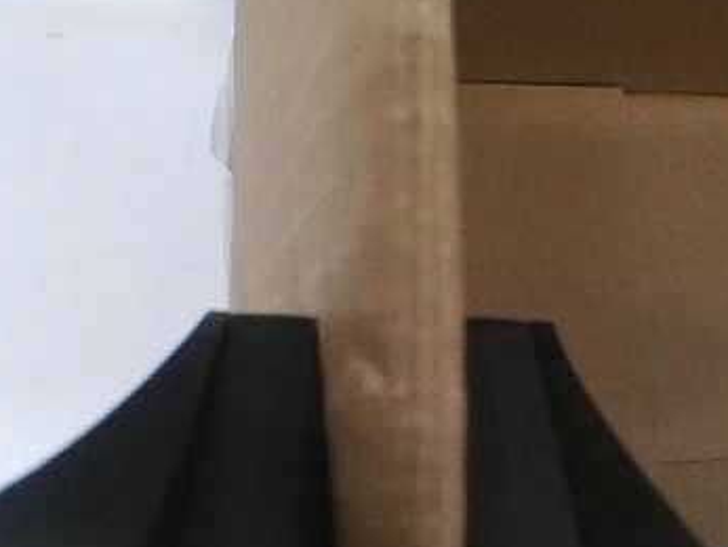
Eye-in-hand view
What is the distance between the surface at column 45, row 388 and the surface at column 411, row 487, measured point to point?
About 46.1 centimetres
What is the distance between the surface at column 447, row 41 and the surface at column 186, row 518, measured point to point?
About 4.3 centimetres
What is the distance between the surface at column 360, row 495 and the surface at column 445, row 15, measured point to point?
About 4.0 centimetres
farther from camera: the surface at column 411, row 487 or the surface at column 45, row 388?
The surface at column 45, row 388
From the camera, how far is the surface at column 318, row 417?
About 9.5 centimetres
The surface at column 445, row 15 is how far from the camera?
About 8.4 centimetres
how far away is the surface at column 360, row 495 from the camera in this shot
About 8.7 centimetres
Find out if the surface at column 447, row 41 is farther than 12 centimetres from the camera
No
